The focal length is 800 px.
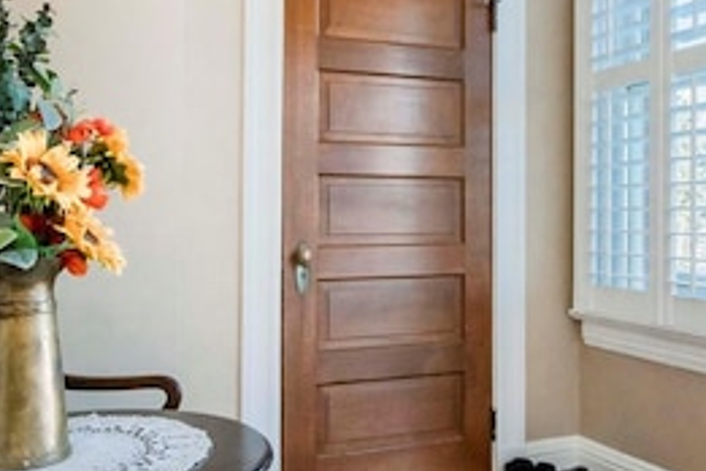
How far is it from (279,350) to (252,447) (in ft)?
4.20

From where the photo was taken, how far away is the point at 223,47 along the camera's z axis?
2708 mm

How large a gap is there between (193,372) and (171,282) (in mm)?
307

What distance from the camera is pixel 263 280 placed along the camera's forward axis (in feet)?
9.01

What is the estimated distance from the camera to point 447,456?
3.00 meters

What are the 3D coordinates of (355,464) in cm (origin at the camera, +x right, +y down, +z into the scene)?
(2, 82, 289)

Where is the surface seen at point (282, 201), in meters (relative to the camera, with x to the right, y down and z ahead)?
(-0.23, -0.12, 2.79)

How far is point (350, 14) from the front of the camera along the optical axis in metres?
2.85

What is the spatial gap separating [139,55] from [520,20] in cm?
143

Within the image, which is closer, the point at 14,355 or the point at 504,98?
the point at 14,355

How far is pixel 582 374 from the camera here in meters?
3.11

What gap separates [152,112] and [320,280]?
80cm

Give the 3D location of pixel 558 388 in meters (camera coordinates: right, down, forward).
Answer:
(0.83, 0.61, 3.12)

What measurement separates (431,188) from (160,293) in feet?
3.43

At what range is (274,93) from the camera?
2745mm

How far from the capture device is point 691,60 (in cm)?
245

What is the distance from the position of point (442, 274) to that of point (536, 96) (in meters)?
0.80

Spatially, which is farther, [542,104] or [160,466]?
[542,104]

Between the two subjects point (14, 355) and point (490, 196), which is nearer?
point (14, 355)

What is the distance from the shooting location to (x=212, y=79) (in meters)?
2.70

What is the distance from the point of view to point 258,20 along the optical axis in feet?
8.93
